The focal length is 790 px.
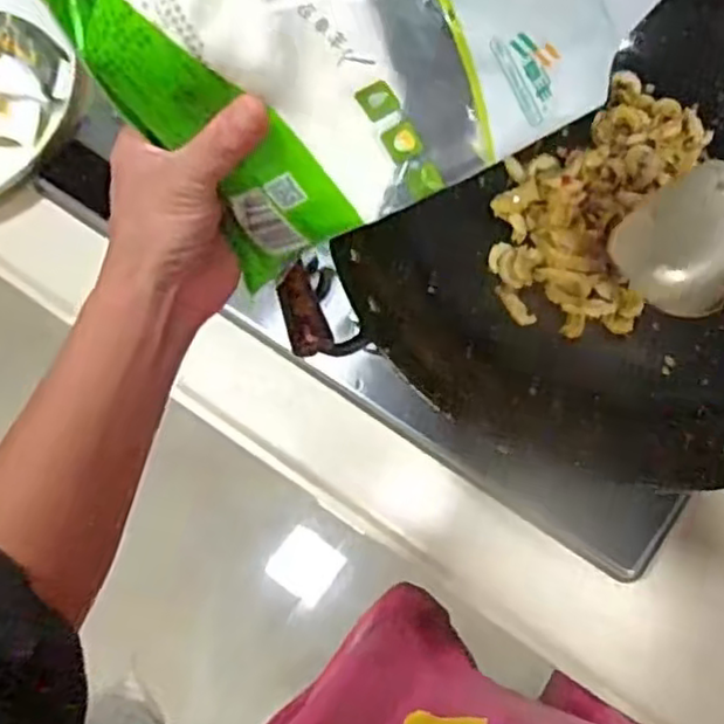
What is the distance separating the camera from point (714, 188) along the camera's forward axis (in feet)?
1.681

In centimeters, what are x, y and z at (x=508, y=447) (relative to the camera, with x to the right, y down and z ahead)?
(13.4, 7.8, 68.2)

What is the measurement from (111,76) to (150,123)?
0.085 feet

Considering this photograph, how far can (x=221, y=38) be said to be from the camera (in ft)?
1.231

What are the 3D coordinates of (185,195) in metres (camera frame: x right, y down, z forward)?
(-0.084, -0.081, 0.412)

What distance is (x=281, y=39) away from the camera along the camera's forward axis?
38.3 cm

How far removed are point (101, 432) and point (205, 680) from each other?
121.7cm

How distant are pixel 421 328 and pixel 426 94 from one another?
0.961 feet

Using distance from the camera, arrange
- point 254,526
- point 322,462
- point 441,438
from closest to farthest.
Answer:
point 441,438, point 322,462, point 254,526

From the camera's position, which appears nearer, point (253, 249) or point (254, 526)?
point (253, 249)

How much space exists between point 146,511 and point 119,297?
110.2 centimetres

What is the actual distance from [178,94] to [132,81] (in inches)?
0.83

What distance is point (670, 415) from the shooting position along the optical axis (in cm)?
62.1

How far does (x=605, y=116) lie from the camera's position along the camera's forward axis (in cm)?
67.1

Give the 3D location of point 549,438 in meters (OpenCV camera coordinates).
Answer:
(0.168, 0.068, 0.669)

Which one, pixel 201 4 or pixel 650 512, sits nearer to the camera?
pixel 201 4

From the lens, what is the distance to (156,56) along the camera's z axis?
1.263 ft

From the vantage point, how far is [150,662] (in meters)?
1.458

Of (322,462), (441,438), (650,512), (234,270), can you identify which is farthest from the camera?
(322,462)

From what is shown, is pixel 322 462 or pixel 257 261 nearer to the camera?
pixel 257 261

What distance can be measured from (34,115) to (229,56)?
1.953ft

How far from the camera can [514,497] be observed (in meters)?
0.679

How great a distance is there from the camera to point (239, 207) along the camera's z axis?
0.439 metres
